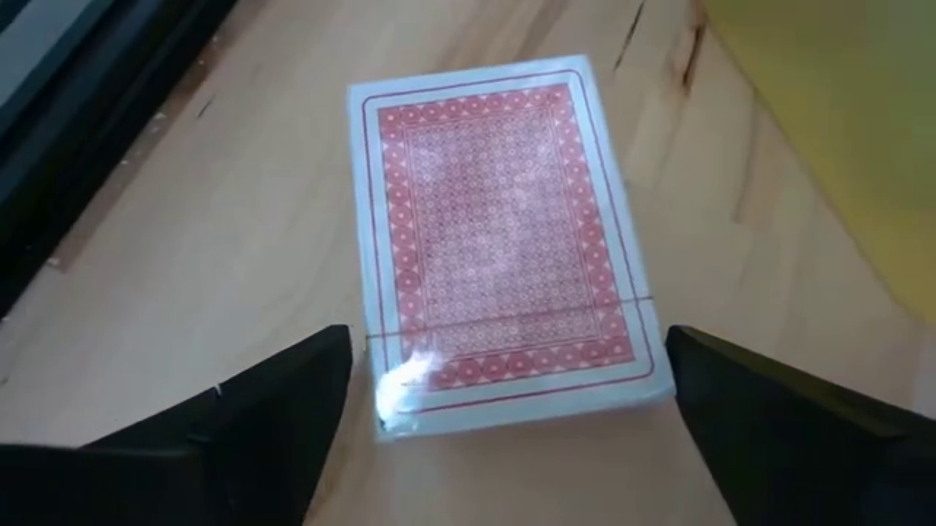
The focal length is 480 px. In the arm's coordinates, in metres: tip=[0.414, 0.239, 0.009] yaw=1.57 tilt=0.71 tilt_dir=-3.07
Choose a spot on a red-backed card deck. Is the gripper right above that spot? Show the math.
Red-backed card deck: at (503, 240)
Spot straight below the gripper: (514, 350)
Error right in the image ≈ -0.002 m
Error up in the image ≈ 0.025 m
Image right, in the arm's axes = (cos(yaw), sin(yaw)) = (cos(1.57), sin(1.57)) = (0.001, 1.000)
Image up, in the arm's axes = (-sin(yaw), cos(yaw)) = (-1.000, 0.001)
Move = error right · image right + error up · image up = -0.002 · (0.001, 1.000) + 0.025 · (-1.000, 0.001) = (-0.025, -0.002) m
New position = tip + move = (0.414, 0.239) + (-0.025, -0.002) = (0.389, 0.237) m
Distance to move = √((-0.025)² + (-0.002)²) = 0.025 m
Lined up (within 0.02 m)? 0.025 ≥ 0.02, so no
